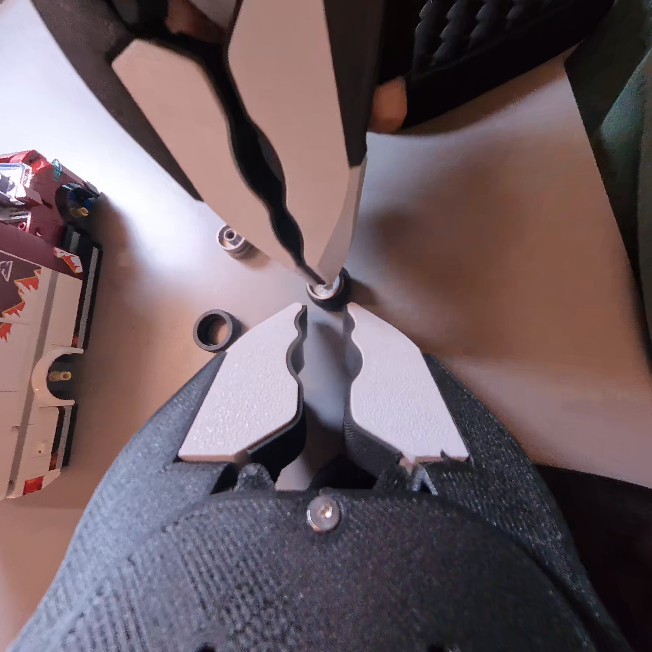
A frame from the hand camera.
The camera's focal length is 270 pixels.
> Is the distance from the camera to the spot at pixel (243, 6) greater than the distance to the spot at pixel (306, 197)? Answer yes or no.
No.
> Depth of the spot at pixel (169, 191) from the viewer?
Around 18.3 centimeters.
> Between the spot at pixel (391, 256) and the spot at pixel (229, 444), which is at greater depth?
The spot at pixel (391, 256).
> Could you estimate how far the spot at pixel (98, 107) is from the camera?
Around 20.8 centimeters.
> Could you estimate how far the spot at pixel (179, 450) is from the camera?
Around 6.4 centimeters.
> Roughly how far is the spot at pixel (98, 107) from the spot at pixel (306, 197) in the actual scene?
Around 23.9 centimeters.
